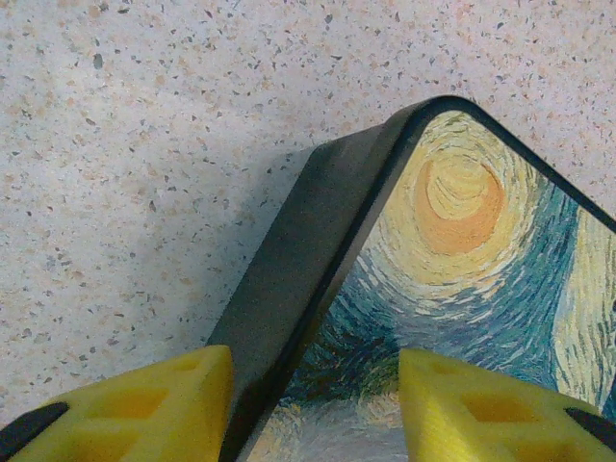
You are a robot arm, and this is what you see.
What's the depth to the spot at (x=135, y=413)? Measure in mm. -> Approx. 71 mm
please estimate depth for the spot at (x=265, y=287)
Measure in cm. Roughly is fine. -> Approx. 13 cm
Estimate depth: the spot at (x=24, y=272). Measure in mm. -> Approx. 140 mm
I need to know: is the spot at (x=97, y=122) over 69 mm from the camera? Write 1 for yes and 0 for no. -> 1
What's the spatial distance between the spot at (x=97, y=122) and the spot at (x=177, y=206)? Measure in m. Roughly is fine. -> Approx. 0.04 m
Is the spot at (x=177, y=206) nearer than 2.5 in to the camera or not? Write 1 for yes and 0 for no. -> 0
